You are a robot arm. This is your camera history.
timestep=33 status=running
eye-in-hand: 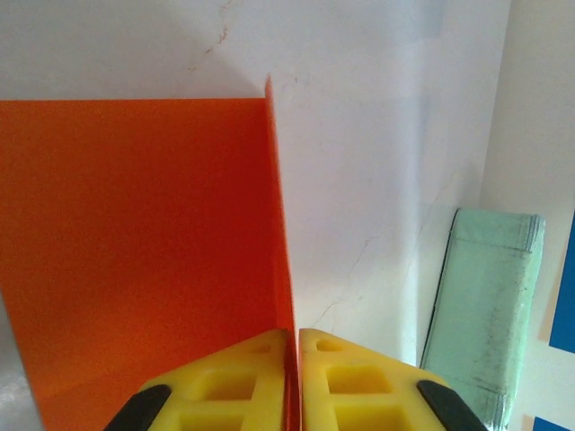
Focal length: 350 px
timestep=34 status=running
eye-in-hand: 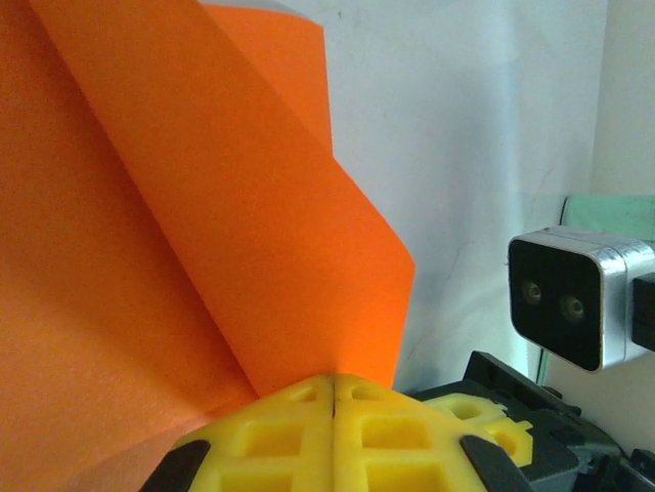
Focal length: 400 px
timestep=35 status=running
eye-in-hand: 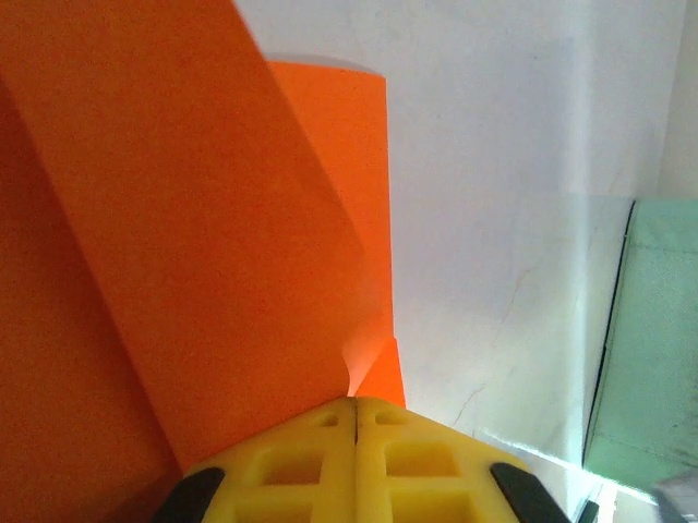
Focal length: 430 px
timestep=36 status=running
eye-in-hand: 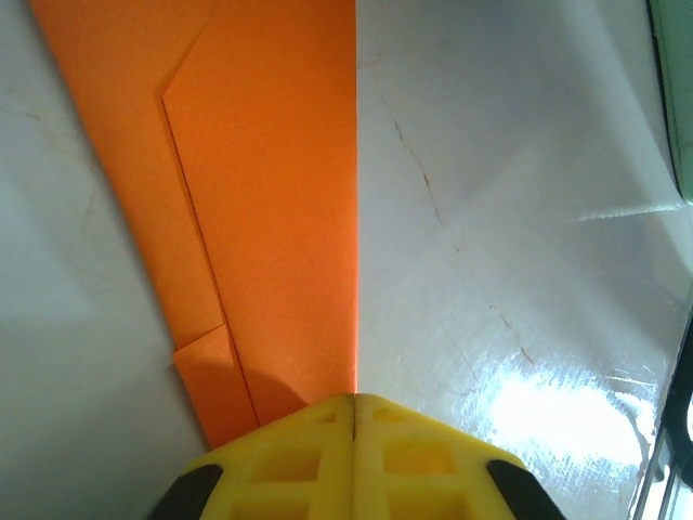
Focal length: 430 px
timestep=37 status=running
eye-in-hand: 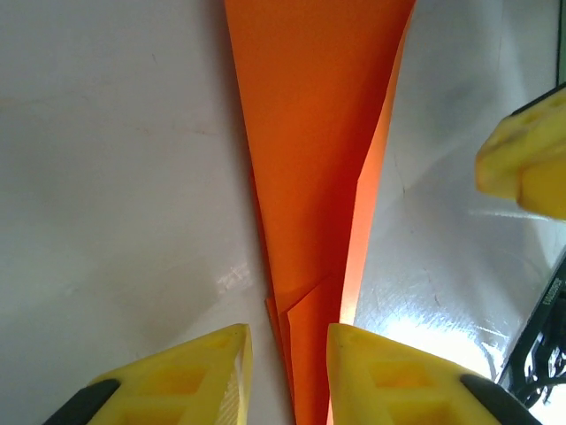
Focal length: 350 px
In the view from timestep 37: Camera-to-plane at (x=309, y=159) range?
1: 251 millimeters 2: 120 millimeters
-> 2
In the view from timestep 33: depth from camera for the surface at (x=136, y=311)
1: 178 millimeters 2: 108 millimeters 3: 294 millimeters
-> 2
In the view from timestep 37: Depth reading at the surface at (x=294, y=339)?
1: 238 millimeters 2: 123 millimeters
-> 2
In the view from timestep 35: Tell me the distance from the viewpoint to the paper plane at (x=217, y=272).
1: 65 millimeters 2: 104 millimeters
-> 1
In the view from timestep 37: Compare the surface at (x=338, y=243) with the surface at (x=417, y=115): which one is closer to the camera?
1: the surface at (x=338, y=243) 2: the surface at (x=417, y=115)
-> 1
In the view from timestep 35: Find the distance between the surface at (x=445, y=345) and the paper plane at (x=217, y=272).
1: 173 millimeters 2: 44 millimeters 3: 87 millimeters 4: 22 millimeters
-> 3
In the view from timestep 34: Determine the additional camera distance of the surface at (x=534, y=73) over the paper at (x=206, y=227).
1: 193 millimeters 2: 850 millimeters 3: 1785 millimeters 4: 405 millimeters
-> 1
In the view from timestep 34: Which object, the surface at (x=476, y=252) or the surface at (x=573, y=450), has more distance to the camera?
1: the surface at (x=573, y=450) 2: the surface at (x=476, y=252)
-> 2
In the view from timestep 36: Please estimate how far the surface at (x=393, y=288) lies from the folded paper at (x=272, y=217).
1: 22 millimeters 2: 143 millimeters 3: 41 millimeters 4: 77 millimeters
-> 3
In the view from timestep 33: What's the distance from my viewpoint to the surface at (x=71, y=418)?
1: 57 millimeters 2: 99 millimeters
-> 2
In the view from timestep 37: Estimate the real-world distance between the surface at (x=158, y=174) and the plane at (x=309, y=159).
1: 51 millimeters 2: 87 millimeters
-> 1
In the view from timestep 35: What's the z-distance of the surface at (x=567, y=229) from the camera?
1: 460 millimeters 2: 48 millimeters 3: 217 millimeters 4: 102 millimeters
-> 3
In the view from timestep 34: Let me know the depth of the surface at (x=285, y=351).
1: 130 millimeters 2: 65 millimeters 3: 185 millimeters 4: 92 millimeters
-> 4
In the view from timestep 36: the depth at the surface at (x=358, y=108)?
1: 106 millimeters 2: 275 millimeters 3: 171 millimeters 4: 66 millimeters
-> 1
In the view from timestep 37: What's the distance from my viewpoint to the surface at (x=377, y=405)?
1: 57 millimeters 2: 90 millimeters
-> 1
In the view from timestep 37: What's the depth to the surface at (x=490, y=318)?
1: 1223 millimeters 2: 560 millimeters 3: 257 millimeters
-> 3
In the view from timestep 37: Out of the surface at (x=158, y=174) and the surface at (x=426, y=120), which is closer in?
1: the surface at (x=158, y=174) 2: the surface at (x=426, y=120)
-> 1
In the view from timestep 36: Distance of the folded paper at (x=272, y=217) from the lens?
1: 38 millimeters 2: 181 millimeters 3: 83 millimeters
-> 3
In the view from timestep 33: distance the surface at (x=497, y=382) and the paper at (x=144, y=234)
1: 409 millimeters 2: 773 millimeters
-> 1
